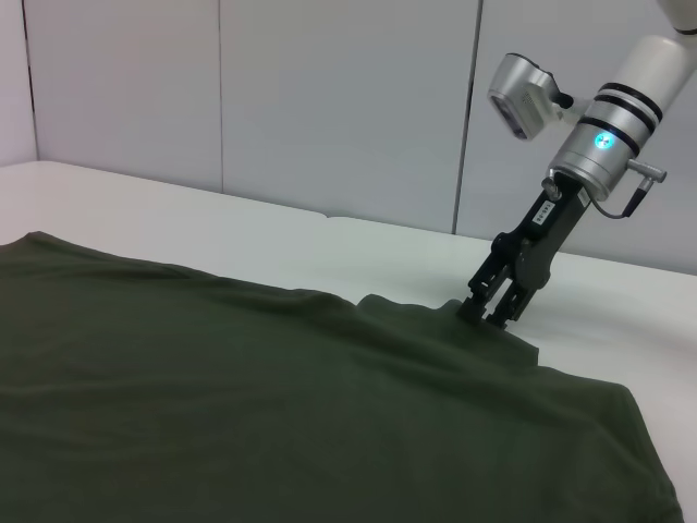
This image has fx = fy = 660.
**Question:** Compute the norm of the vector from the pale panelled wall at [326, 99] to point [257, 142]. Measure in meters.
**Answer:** 0.134 meters

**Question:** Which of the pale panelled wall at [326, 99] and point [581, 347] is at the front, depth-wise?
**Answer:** point [581, 347]

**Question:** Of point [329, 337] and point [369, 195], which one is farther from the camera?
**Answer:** point [369, 195]

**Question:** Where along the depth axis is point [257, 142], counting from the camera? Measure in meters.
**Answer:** 1.011 meters

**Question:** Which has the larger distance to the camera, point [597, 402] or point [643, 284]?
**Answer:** point [643, 284]

